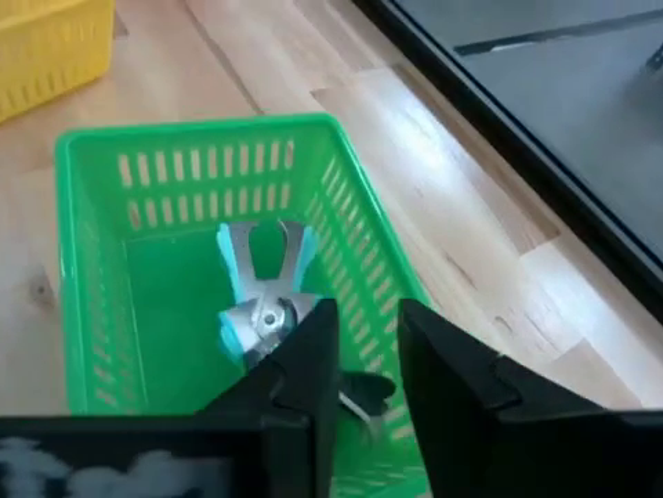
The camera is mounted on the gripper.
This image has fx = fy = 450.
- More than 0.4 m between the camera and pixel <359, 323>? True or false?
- False
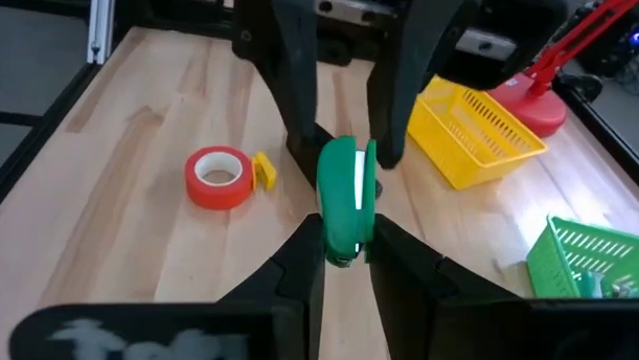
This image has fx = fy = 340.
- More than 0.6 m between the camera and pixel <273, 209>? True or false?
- False
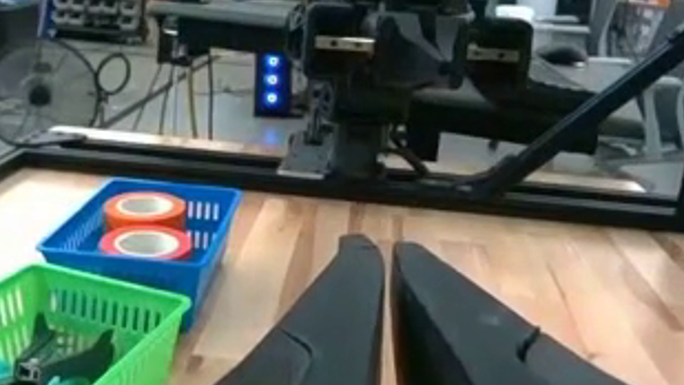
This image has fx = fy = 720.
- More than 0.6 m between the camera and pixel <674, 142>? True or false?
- True
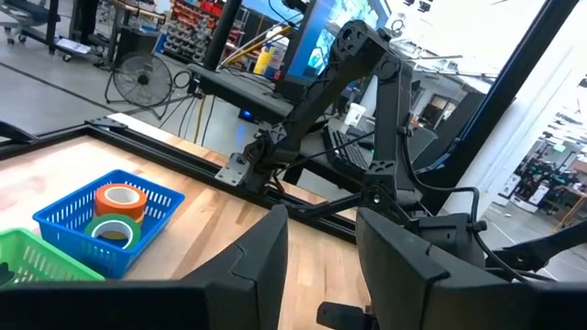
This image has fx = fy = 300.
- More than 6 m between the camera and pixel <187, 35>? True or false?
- False
